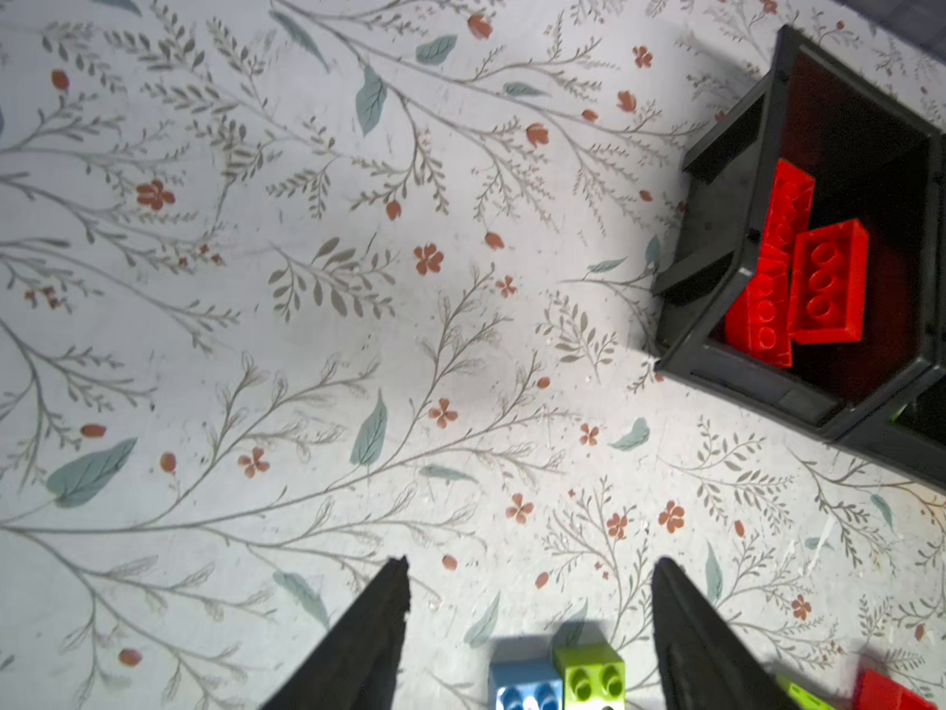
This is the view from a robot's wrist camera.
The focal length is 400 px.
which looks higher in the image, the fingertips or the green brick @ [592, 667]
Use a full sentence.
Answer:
In the image, the fingertips appear higher than the green brick @ [592, 667].
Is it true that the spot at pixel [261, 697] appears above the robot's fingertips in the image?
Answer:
No.
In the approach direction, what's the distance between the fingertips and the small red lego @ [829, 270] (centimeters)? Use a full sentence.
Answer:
The approach depth from the fingertips to the small red lego @ [829, 270] is about 16.8 cm.
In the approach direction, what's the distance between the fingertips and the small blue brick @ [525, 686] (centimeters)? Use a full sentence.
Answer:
The approach depth from the fingertips to the small blue brick @ [525, 686] is about 3.5 cm.
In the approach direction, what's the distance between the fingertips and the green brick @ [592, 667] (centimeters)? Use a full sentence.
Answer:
The approach depth from the fingertips to the green brick @ [592, 667] is about 4.4 cm.
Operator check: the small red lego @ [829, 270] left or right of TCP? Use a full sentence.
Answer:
From the hand's current position, the small red lego @ [829, 270] is to the right.
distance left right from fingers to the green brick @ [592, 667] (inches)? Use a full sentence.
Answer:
To be in line with the green brick @ [592, 667], the fingertips should slide 1.2 in to the right.
